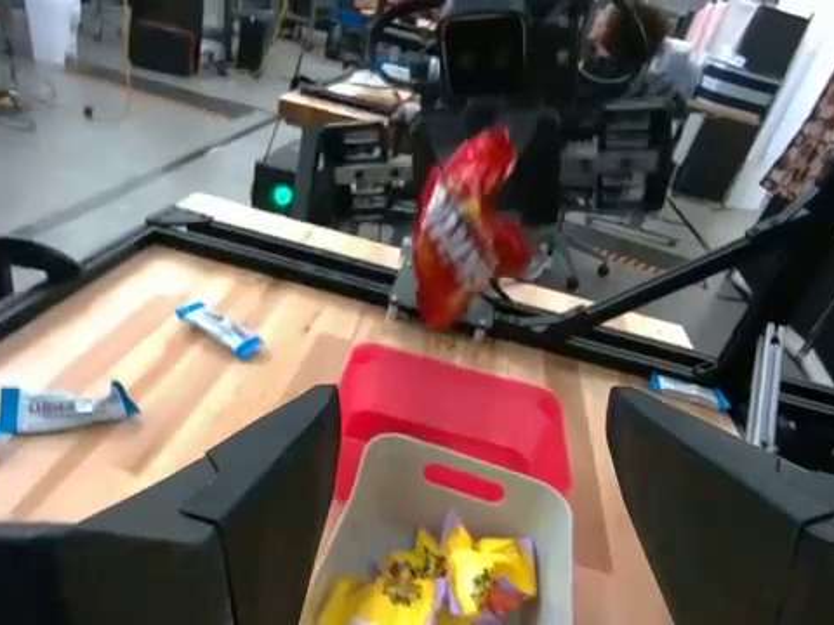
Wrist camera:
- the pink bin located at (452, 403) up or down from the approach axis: down
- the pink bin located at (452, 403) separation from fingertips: 40 cm
